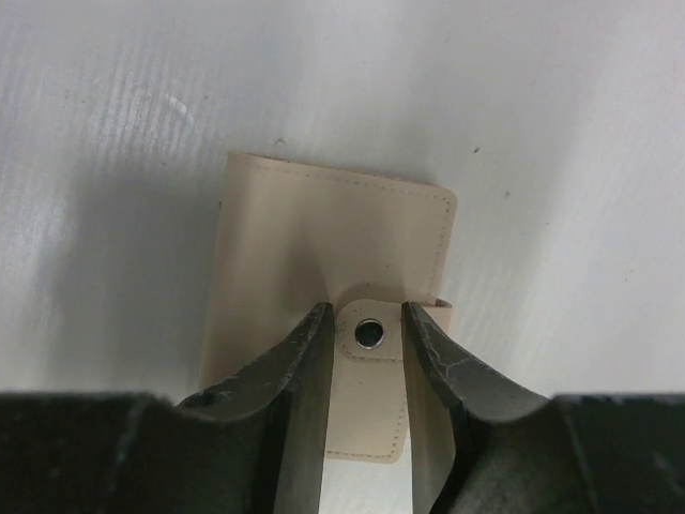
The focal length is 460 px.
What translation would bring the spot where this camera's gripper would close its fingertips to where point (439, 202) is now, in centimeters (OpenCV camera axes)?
(2.4, -3.5, 0.1)

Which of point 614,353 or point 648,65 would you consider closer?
point 648,65

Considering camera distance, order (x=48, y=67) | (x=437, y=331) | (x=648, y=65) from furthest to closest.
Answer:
(x=648, y=65)
(x=48, y=67)
(x=437, y=331)

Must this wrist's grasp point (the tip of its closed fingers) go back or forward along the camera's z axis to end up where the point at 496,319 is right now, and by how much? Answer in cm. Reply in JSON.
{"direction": "forward", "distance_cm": 3.2}

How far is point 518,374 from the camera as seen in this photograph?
0.614 ft

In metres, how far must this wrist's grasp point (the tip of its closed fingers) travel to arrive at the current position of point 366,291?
0.007

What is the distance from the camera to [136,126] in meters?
0.15

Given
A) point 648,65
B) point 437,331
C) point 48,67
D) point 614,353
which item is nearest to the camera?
point 437,331

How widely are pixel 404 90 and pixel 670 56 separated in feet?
0.35

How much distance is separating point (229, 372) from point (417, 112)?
4.31 inches

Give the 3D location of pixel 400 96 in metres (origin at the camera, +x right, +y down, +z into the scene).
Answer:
(0.020, -0.055, 0.159)

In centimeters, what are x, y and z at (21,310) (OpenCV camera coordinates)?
(-10.5, 1.7, 15.7)

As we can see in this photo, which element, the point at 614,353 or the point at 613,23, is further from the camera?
the point at 614,353

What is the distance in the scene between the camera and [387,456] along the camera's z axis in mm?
172

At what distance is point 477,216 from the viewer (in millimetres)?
172

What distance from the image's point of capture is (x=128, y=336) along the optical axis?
0.16m

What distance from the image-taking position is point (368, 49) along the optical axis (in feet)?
0.51

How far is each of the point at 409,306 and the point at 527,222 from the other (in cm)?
7.0

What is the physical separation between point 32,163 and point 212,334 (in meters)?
0.08

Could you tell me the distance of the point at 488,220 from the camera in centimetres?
17.2

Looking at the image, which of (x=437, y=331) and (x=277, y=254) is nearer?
(x=437, y=331)

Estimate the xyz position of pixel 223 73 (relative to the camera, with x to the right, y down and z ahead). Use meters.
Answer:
(-0.038, -0.059, 0.151)

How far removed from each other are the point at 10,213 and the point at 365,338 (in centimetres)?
12.0

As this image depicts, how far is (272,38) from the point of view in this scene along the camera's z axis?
0.494 feet

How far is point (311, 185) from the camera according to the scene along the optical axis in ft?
0.47

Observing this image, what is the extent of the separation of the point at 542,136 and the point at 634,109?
0.04 meters

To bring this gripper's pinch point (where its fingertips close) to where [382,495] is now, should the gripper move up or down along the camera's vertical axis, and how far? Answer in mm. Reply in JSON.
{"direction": "down", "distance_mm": 82}
